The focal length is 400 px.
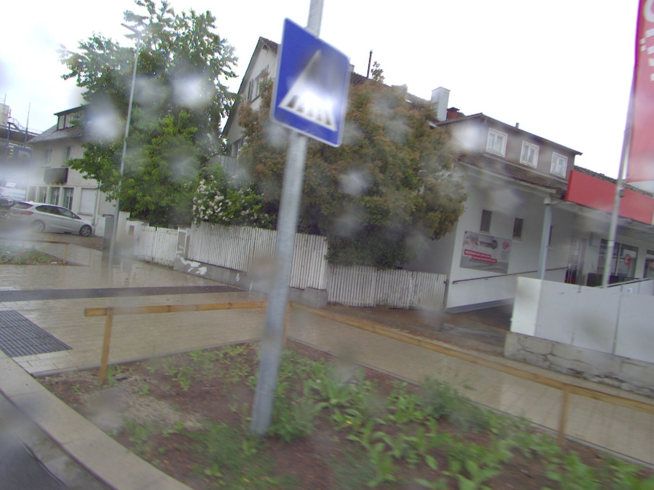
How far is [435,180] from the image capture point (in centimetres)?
1002

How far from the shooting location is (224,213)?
10992mm

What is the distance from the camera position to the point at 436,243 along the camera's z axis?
39.2 feet

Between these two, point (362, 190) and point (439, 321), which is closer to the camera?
point (362, 190)

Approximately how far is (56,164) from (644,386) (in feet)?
119

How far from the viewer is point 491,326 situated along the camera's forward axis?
9972 millimetres

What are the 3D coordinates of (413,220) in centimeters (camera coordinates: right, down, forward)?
(196, -53, 924)

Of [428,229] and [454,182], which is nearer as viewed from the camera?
[428,229]

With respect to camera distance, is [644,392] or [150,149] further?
[150,149]

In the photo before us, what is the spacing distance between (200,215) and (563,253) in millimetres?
11798

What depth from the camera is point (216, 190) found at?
446 inches

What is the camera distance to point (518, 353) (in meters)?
6.68

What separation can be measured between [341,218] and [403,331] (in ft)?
8.72

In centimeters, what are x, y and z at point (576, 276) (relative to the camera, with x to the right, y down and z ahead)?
(989, 122, 1629)

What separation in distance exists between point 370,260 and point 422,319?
1827 millimetres

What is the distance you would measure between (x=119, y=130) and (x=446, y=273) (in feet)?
52.0

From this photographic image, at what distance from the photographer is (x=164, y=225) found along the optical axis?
49.1 feet

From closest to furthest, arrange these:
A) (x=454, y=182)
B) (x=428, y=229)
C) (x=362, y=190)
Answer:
(x=362, y=190)
(x=428, y=229)
(x=454, y=182)

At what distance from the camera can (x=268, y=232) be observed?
34.3 ft

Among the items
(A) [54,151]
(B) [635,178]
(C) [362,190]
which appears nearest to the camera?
(B) [635,178]

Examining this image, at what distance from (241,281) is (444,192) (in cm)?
566

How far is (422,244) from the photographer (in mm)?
10311

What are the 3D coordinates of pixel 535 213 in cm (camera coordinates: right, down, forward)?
(654, -94, 1291)
